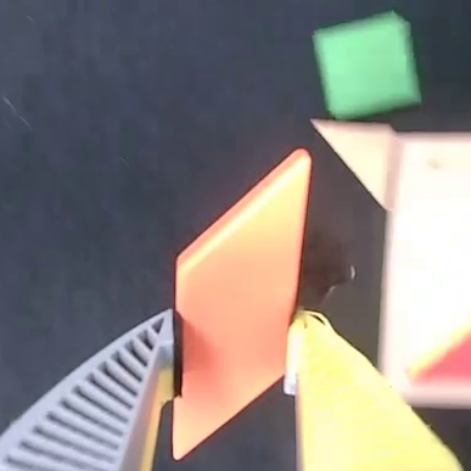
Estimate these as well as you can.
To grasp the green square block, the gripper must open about 1.5 inches.
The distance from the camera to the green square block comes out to 9.1 inches.
